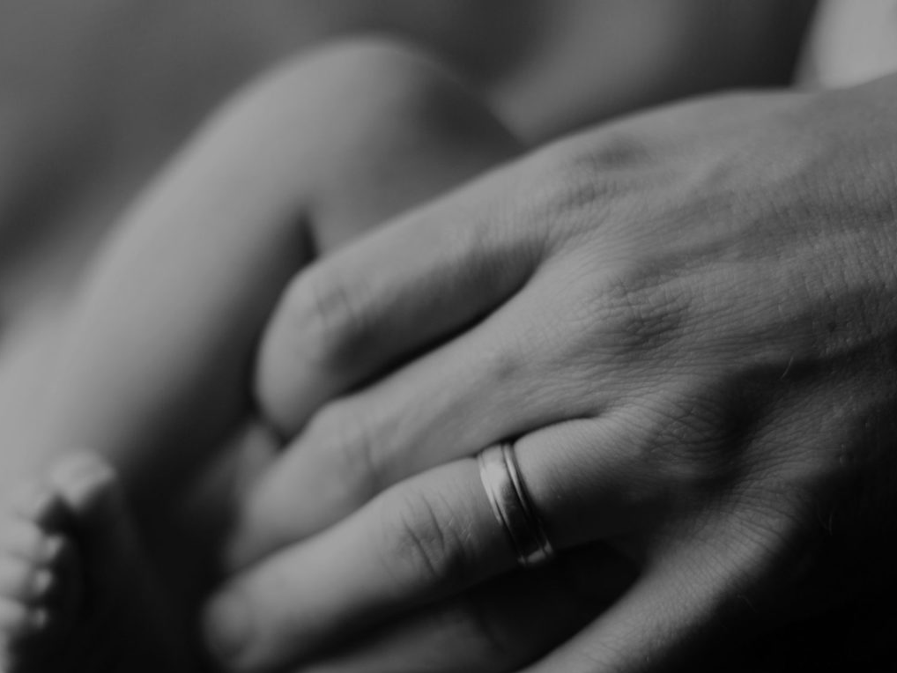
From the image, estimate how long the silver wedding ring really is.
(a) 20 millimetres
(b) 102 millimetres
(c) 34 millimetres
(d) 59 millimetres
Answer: (a) 20 millimetres
